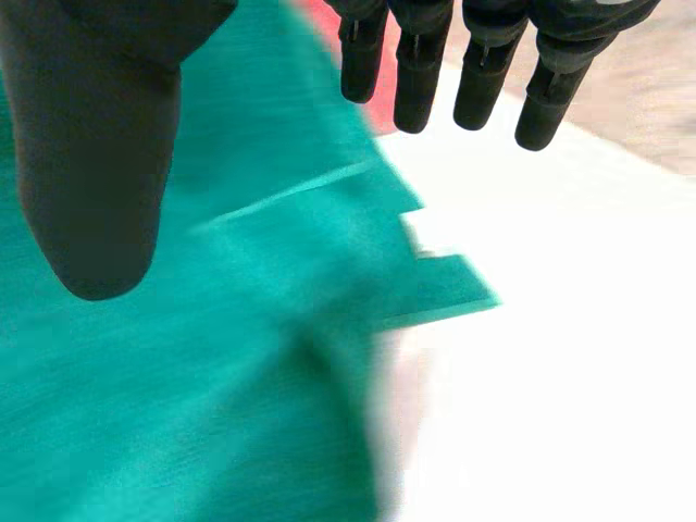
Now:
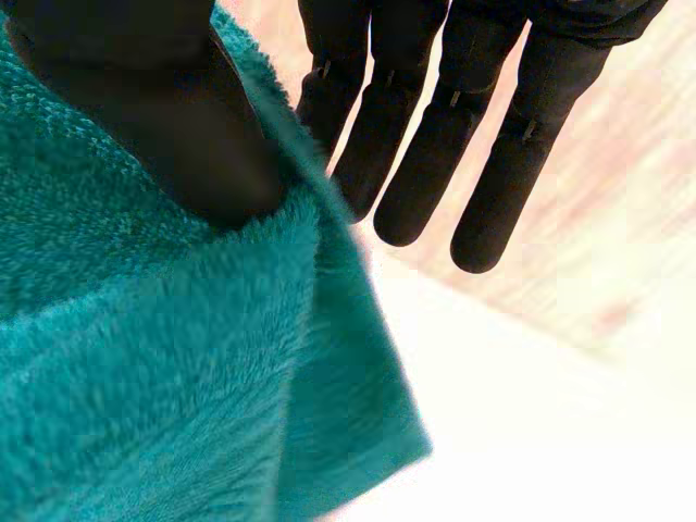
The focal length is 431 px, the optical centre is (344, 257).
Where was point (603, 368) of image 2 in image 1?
[674, 161]
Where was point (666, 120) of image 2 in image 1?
out of view
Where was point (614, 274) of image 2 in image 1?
out of view
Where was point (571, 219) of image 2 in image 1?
[676, 27]
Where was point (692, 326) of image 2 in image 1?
out of view
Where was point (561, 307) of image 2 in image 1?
[648, 111]
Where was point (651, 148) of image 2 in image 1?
out of view
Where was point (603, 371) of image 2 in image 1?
[674, 163]
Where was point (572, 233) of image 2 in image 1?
[673, 41]
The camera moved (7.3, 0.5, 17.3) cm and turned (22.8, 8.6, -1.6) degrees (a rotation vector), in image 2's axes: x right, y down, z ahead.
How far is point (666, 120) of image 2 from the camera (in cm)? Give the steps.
In image 1: out of view, so can't triangulate
Depth ≈ 40.8 cm
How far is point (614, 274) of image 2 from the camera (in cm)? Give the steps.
In image 1: out of view, so can't triangulate
Depth ≈ 44.6 cm
